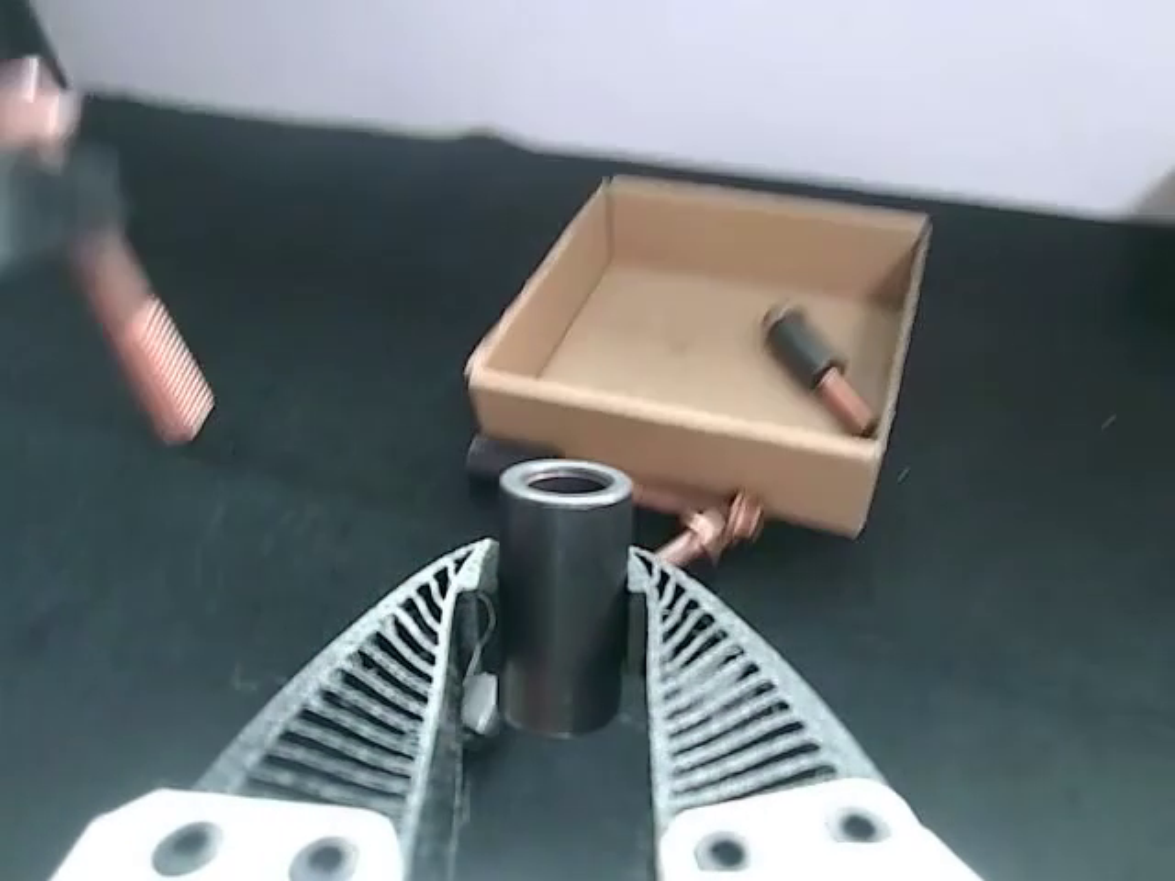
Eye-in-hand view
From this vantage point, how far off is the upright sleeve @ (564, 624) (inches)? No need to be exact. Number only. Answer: 5
